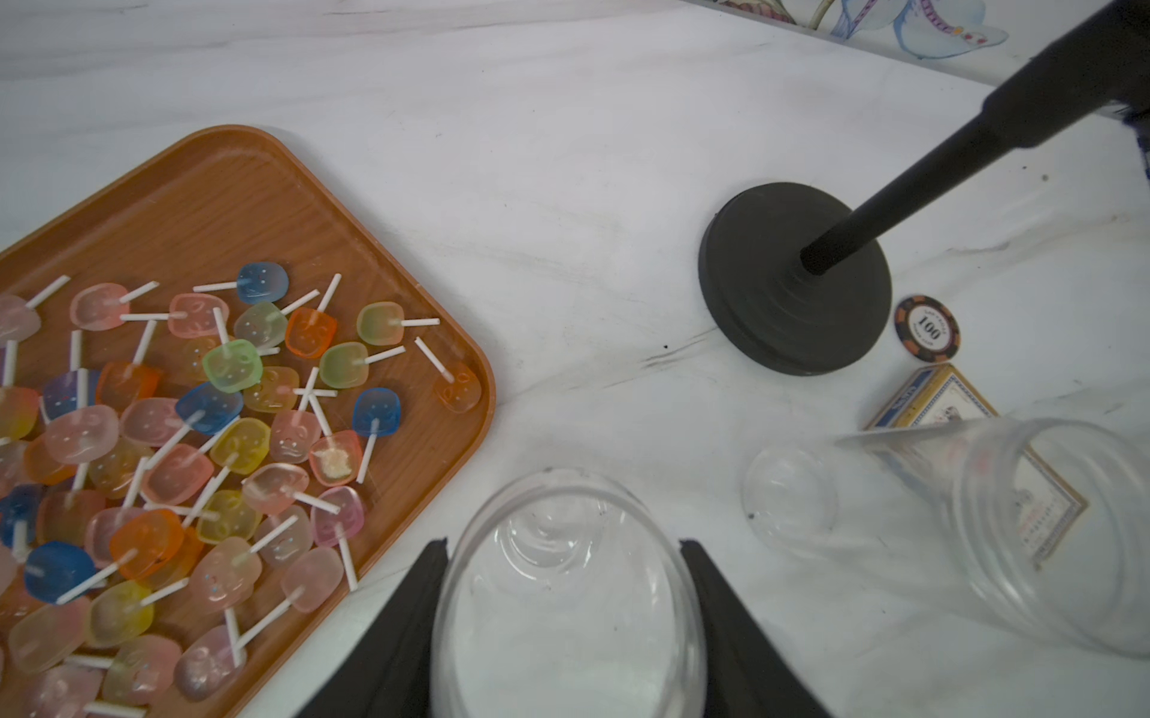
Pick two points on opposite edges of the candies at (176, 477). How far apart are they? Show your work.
True size ≈ 2.1 cm
Opposite edges: (161, 461), (192, 495)
Size in pixels = √((192 - 161)² + (495 - 461)²) = 46 px
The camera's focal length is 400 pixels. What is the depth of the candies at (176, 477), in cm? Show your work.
Distance from the camera = focal length × true size / size in pixels = 400 × 2.1 / 46 = 18.3 cm
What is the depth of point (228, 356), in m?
0.187
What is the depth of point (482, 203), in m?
0.236
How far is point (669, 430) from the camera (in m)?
0.212
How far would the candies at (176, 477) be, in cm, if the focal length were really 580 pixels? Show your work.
Distance from the camera = focal length × true size / size in pixels = 580 × 2.1 / 46 = 26.5 cm
